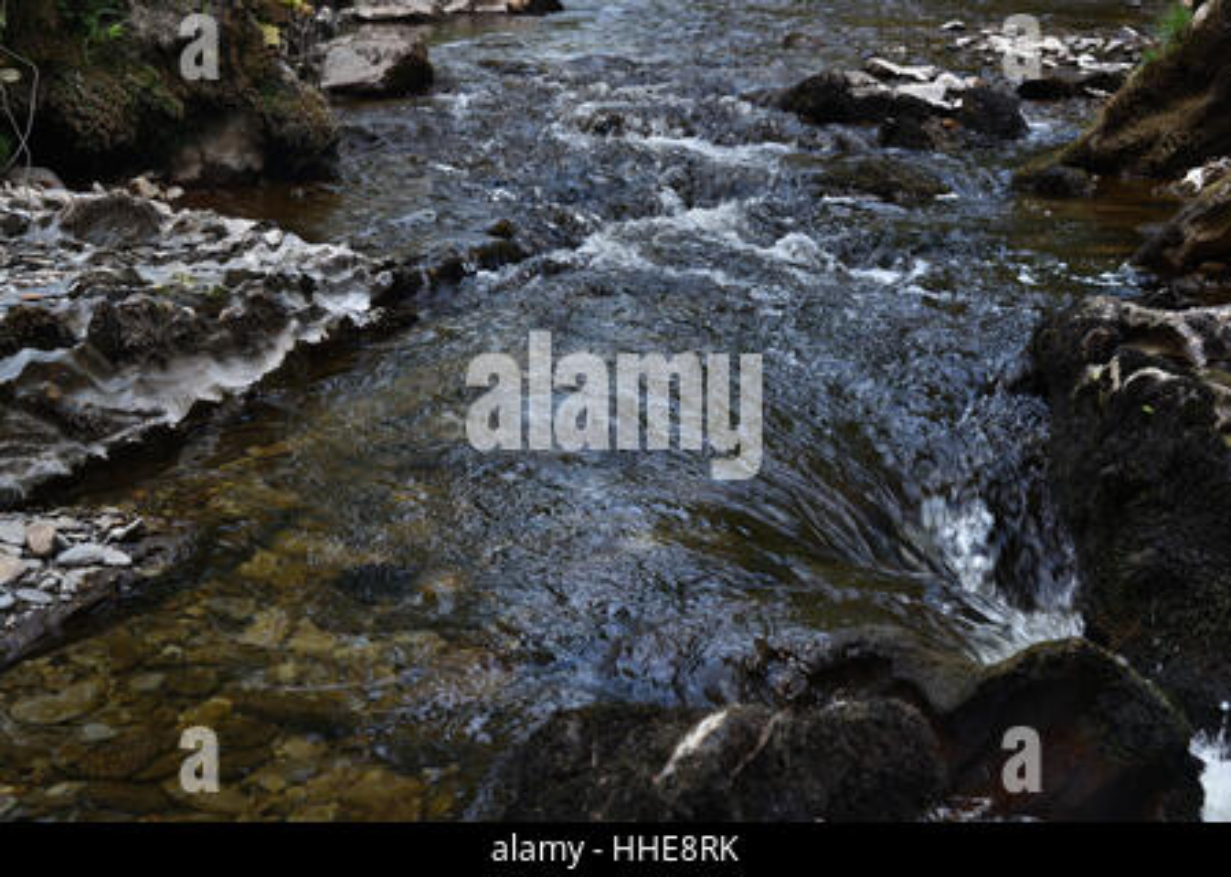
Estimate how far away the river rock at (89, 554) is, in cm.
375.6
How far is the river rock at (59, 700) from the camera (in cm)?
313.3
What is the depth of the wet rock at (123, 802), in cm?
282.0
